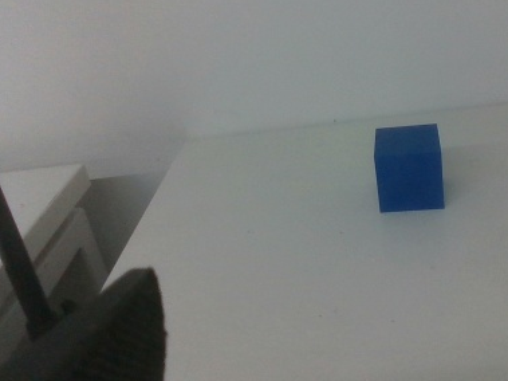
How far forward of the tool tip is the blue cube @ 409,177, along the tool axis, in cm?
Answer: 32.0
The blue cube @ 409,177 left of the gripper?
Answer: no
